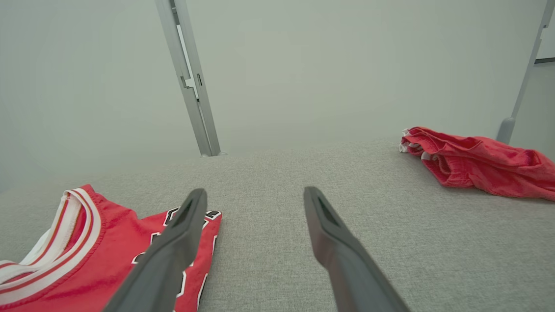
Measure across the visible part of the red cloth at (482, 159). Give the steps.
True size ≈ 5.9 cm
Edges: (477, 188), (486, 138)
Apparent size = √((486 - 477)² + (188 - 138)²) = 51 px
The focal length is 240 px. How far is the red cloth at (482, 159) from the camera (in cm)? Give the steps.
Distance from the camera = focal length × true size / apparent size = 240 × 5.9 / 51 = 27.8 cm
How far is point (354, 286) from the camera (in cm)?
6.4
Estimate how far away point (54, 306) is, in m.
0.205
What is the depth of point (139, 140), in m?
0.852
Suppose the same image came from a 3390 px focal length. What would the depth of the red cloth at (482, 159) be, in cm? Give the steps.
Distance from the camera = focal length × true size / apparent size = 3390 × 5.9 / 51 = 392.2 cm
